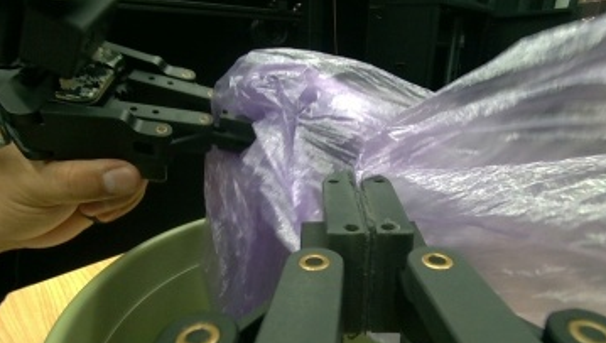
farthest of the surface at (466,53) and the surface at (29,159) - The surface at (466,53).
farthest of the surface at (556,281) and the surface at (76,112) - The surface at (76,112).
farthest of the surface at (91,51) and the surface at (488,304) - The surface at (91,51).
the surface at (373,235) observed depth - 0.079 metres.
